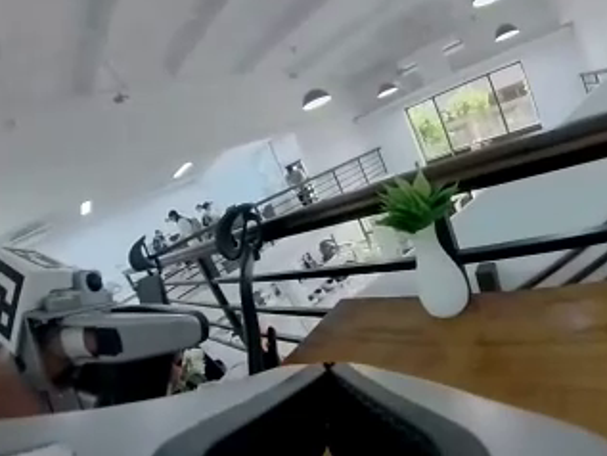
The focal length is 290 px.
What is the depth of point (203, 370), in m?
1.095
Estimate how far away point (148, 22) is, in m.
2.801
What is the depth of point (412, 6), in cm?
439.2
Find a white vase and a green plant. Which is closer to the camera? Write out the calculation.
White vase: at (443, 290), depth ≈ 56.9 cm
Green plant: at (412, 204), depth ≈ 51.5 cm
Depths: 51.5 < 56.9
Closer to the camera: green plant
